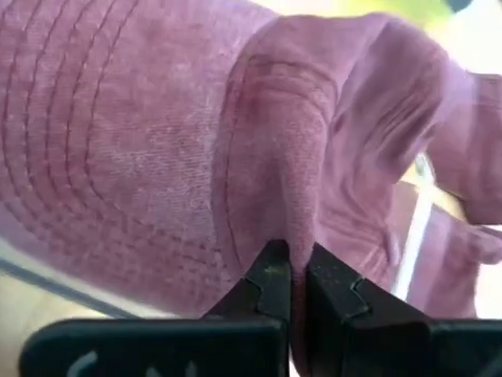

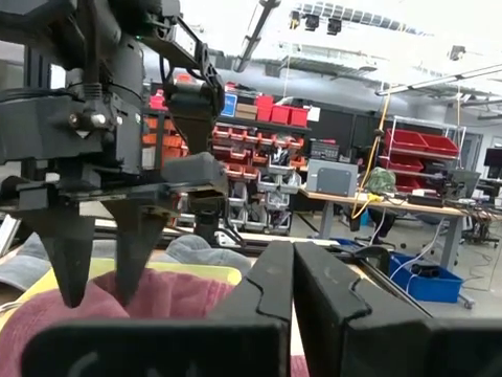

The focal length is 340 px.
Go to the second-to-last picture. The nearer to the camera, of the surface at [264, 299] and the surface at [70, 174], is the surface at [264, 299].
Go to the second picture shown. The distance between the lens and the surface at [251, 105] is 2.230 meters.
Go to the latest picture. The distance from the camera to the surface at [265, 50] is 4.631 meters.
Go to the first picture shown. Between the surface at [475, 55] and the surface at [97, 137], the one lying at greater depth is the surface at [475, 55].
